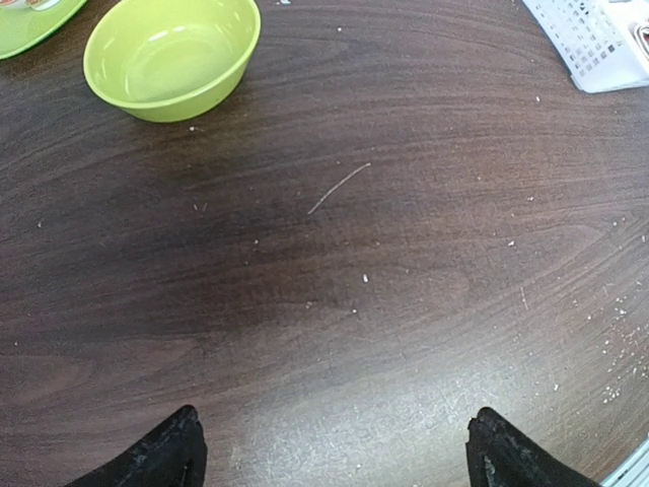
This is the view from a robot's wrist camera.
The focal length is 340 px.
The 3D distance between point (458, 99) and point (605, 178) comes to 0.194 metres.
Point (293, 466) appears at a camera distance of 0.190 metres.
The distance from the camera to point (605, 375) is 0.246 metres.
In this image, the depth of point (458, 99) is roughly 0.248 metres.
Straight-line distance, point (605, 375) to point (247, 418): 0.325 metres.
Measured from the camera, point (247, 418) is 0.189 metres away.
